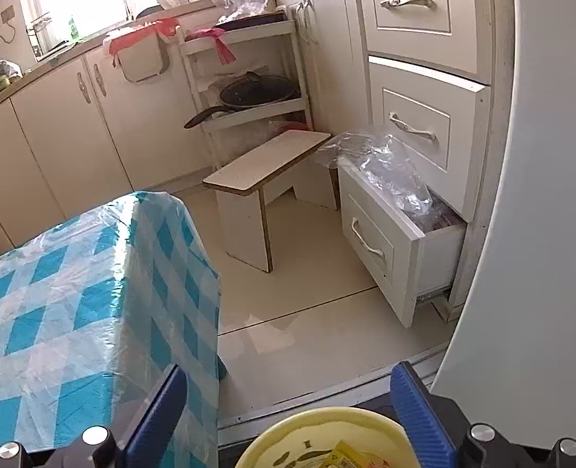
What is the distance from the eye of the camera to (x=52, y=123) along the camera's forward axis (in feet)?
3.377

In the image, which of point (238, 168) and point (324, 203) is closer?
point (238, 168)

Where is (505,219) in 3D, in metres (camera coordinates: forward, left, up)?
(0.207, -0.161, 0.017)

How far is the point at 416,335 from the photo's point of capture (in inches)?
25.83

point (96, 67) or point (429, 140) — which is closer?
point (429, 140)

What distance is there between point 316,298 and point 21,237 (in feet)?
4.739

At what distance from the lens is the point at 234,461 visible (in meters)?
0.486

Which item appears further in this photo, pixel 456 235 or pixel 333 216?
pixel 333 216

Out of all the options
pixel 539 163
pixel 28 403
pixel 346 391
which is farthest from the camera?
pixel 346 391

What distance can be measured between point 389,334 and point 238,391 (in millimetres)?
349

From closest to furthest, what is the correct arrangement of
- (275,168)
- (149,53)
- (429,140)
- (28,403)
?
(28,403), (429,140), (275,168), (149,53)

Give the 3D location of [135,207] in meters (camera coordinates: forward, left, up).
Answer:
(0.405, 0.202, 0.040)

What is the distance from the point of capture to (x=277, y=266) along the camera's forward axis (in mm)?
903

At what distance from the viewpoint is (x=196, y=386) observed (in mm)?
408

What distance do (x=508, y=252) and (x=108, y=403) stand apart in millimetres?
312

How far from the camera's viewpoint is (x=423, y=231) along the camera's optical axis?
48.6cm

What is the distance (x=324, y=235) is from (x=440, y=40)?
67.6cm

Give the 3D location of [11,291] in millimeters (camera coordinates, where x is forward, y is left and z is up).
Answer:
(317, 367, -57)

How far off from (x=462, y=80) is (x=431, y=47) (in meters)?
0.078

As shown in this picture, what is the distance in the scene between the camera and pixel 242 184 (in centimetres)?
77.2

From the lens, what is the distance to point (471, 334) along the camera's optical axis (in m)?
0.278

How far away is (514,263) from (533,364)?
0.280ft

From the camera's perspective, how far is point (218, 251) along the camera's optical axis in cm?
100.4
